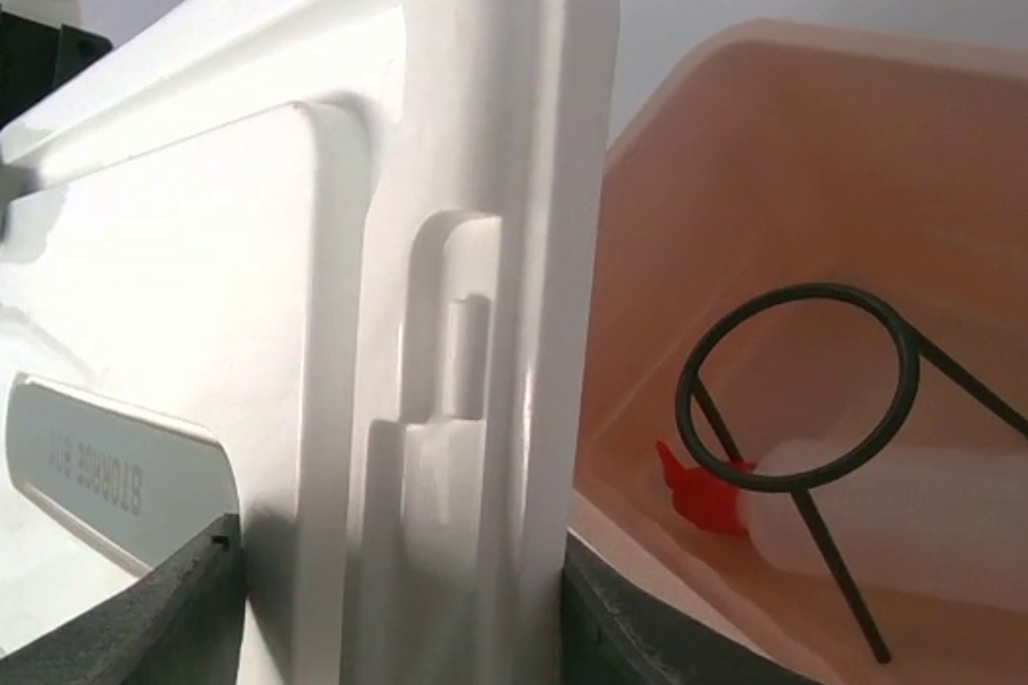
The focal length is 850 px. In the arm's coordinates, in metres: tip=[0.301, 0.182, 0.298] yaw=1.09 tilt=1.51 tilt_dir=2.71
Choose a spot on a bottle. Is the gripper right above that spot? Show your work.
Bottle: pixel (944, 515)
Going straight down, the gripper lands at: (384, 531)
Gap right in the picture ≈ 0.061 m
Gap up in the picture ≈ 0.094 m
Picture right, in the arm's axes = (cos(yaw), sin(yaw)) = (cos(1.09), sin(1.09)) = (0.462, 0.887)
Picture up, in the arm's axes = (-sin(yaw), cos(yaw)) = (-0.887, 0.462)
Move = gap right × picture right + gap up × picture up = 0.061 × (0.462, 0.887) + 0.094 × (-0.887, 0.462) = (-0.055, 0.098) m
New position = tip + move = (0.301, 0.182) + (-0.055, 0.098) = (0.246, 0.280) m
Length of the move = √((-0.055)² + 0.098²) = 0.112 m
Lined up (within 0.02 m)? 0.112 ≥ 0.02, so no
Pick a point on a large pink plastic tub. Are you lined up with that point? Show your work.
Large pink plastic tub: pixel (983, 181)
Going straight down, the gripper lands at: (384, 531)
Gap right in the picture ≈ 0.122 m
Gap up in the picture ≈ 0.194 m
Picture right, in the arm's axes = (cos(yaw), sin(yaw)) = (cos(1.09), sin(1.09)) = (0.462, 0.887)
Picture up, in the arm's axes = (-sin(yaw), cos(yaw)) = (-0.887, 0.462)
Move = gap right × picture right + gap up × picture up = 0.122 × (0.462, 0.887) + 0.194 × (-0.887, 0.462) = (-0.116, 0.198) m
New position = tip + move = (0.301, 0.182) + (-0.116, 0.198) = (0.185, 0.380) m
Length of the move = √((-0.116)² + 0.198²) = 0.229 m
Lined up (within 0.02 m)? 0.229 ≥ 0.02, so no
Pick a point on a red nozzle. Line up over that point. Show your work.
Red nozzle: pixel (707, 499)
Going straight down, the gripper lands at: (384, 531)
Gap right in the picture ≈ -0.027 m (measured parallel to the ground, though from here the point appears right of the landing spot)
Gap up in the picture ≈ 0.129 m
Picture right, in the arm's axes = (cos(yaw), sin(yaw)) = (cos(1.09), sin(1.09)) = (0.462, 0.887)
Picture up, in the arm's axes = (-sin(yaw), cos(yaw)) = (-0.887, 0.462)
Move = gap right × picture right + gap up × picture up = -0.027 × (0.462, 0.887) + 0.129 × (-0.887, 0.462) = (-0.127, 0.036) m
New position = tip + move = (0.301, 0.182) + (-0.127, 0.036) = (0.174, 0.218) m
Length of the move = √((-0.127)² + 0.036²) = 0.132 m
Already lined up (within 0.02 m)? 0.132 ≥ 0.02, so no
